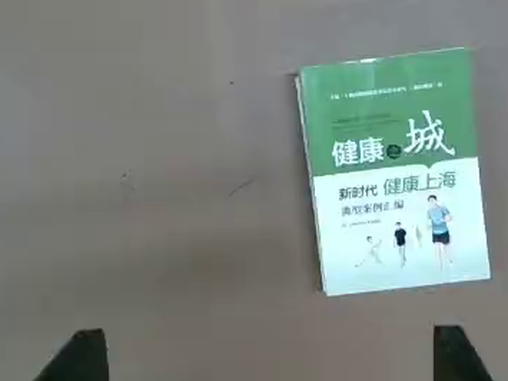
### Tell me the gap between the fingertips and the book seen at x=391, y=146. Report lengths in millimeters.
429 millimeters.

